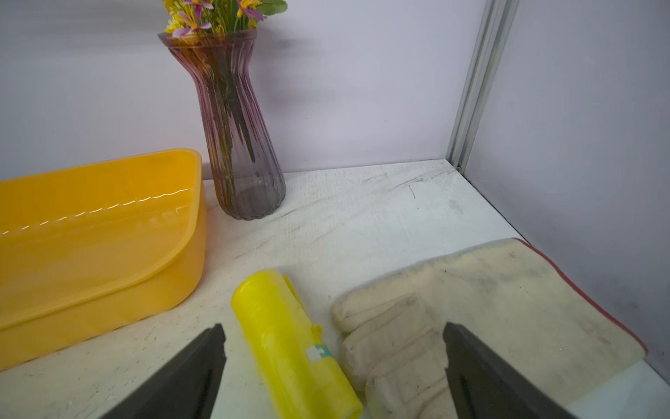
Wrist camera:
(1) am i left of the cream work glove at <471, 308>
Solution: Yep.
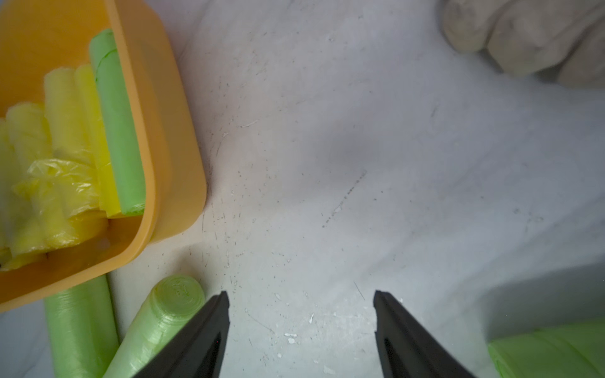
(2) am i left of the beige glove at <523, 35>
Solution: Yep.
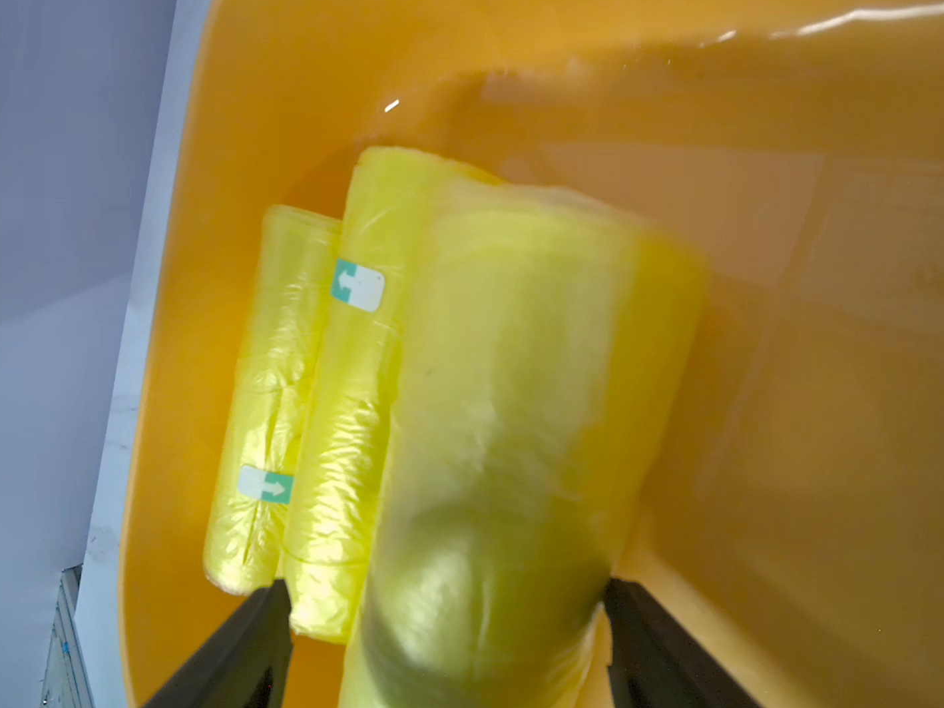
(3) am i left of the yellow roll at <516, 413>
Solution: Yep.
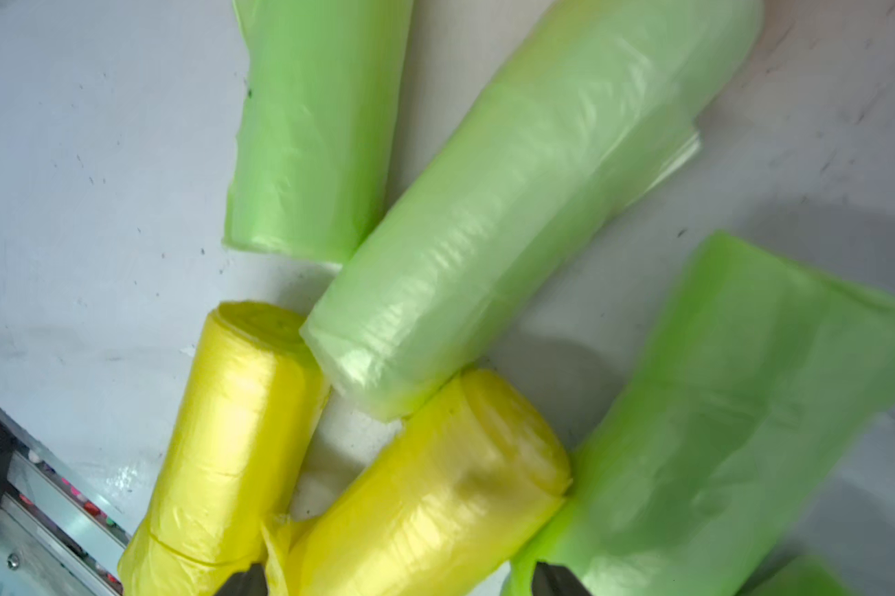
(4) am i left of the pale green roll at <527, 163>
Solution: Yep.
